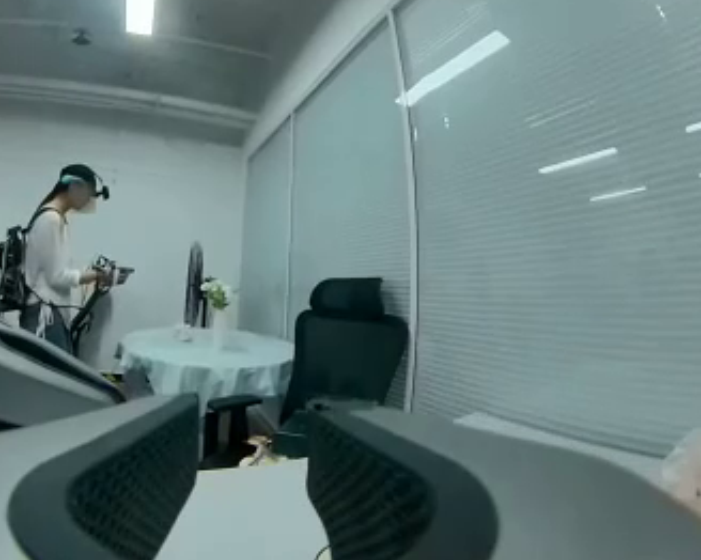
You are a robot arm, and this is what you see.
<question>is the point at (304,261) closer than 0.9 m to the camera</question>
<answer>No</answer>
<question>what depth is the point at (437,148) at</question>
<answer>Around 1.16 m.</answer>
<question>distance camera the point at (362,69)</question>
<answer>1.50 m, roughly.</answer>
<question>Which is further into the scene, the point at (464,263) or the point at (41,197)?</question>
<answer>It's the point at (41,197).</answer>
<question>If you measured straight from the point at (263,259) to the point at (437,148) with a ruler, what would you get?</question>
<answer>My estimate is 1.75 m.</answer>
